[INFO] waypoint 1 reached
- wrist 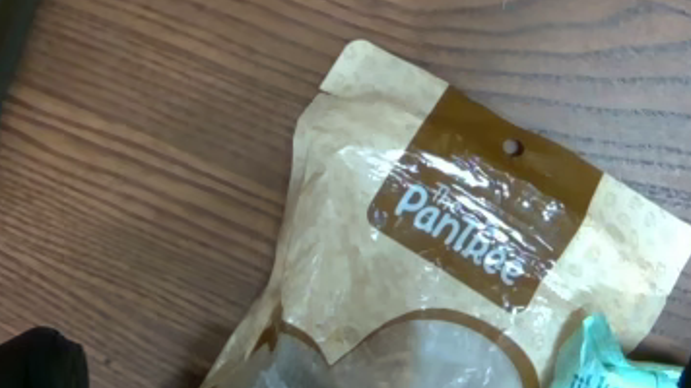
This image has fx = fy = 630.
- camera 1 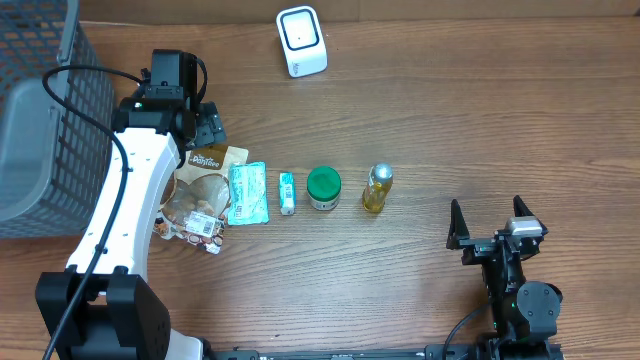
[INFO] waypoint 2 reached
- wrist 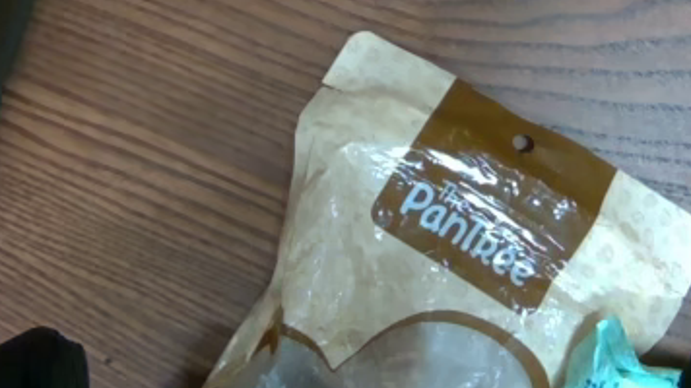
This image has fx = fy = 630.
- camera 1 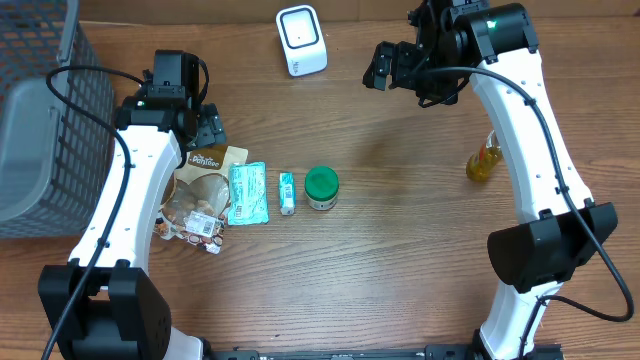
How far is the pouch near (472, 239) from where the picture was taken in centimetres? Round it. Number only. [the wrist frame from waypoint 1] 23
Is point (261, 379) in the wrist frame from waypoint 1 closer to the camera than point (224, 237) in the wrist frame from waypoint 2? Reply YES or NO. YES
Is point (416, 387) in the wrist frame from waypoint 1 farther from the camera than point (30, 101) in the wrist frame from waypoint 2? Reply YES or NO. NO
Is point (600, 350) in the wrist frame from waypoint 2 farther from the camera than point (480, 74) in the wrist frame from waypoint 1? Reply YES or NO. NO
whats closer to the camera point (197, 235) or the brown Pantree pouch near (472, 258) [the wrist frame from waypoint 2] brown Pantree pouch near (472, 258)
